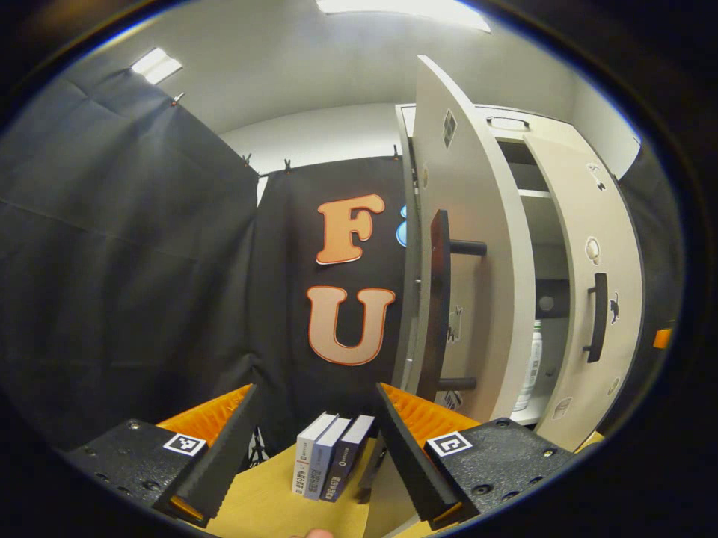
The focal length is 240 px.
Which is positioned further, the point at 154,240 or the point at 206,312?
the point at 206,312

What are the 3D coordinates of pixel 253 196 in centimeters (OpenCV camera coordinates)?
(-46.6, -37.7, 95.9)

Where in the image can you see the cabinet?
(515, 127)

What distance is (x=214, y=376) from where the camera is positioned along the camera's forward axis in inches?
24.59

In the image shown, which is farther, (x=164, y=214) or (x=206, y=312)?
(x=206, y=312)

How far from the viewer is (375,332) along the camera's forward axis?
0.806 m

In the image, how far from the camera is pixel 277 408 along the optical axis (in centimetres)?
80.7

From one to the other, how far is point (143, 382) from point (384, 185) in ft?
3.767

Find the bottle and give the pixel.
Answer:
(530, 367)

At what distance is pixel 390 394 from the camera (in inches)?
5.07

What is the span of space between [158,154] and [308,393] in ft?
3.617

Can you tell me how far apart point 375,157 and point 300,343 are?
0.967 meters

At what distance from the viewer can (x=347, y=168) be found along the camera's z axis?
1008 mm

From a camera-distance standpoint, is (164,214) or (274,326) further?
(274,326)

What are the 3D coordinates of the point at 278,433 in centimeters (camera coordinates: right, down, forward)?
(-32.8, 86.6, 80.6)

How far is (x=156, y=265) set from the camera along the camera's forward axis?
461mm

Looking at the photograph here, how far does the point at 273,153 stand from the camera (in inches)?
56.55

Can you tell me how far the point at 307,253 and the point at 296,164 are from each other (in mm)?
605

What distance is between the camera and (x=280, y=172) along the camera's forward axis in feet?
3.541
